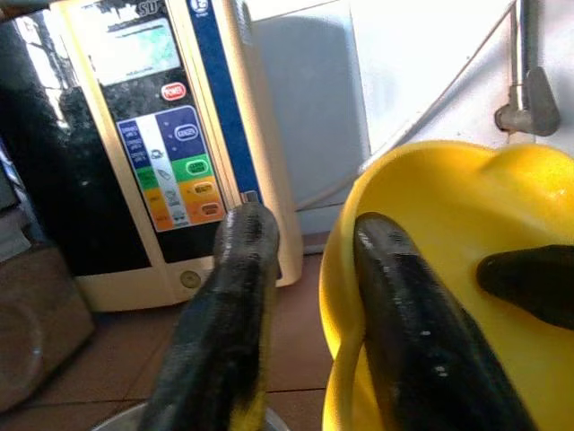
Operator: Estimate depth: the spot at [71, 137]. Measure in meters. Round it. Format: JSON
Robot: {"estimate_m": 0.30}
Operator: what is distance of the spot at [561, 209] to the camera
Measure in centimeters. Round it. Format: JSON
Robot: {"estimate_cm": 15}
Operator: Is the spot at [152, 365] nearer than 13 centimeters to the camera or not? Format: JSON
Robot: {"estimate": false}
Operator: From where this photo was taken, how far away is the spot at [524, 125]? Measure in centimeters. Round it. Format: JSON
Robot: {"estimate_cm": 37}
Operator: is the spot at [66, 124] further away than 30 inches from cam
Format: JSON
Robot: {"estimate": false}
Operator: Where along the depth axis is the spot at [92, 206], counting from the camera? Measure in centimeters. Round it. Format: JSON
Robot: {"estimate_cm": 32}
